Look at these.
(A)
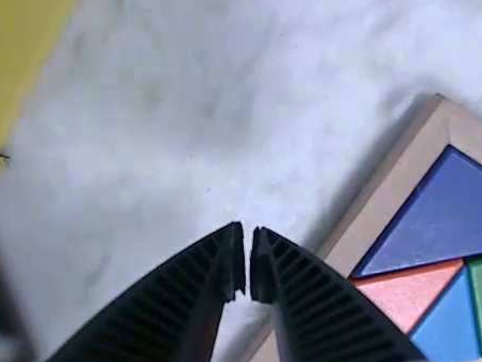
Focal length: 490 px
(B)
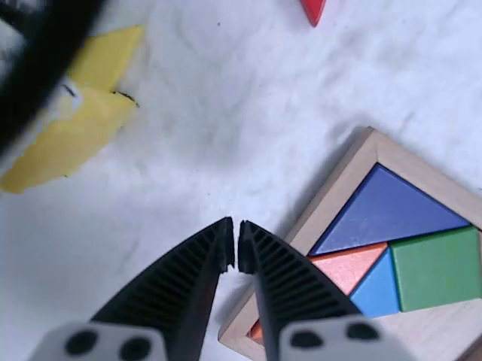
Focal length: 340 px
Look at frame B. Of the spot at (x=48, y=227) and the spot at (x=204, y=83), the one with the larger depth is the spot at (x=48, y=227).
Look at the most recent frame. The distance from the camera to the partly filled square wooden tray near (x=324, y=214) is 14.2 centimetres.
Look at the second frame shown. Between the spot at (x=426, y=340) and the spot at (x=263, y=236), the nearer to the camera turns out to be the spot at (x=263, y=236).
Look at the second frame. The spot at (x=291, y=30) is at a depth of 13.2 centimetres.
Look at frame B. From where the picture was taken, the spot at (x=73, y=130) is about 14.6 centimetres away.
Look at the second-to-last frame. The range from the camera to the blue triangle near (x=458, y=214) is 13.9 centimetres.
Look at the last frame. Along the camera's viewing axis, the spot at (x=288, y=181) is 15.0 centimetres out.
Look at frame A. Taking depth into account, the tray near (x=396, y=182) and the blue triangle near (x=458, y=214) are 2.0 centimetres apart.
